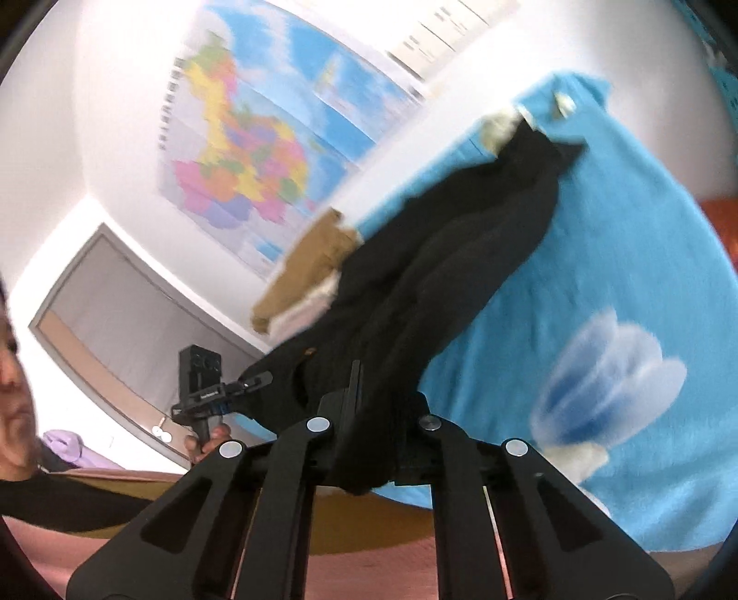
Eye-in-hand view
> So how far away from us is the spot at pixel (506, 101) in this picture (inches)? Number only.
14.6
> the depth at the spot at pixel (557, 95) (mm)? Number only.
300
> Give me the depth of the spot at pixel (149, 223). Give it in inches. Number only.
44.9
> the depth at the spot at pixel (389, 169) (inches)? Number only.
22.7
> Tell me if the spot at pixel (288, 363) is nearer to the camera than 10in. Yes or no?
No
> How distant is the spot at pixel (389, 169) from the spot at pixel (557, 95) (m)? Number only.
0.387
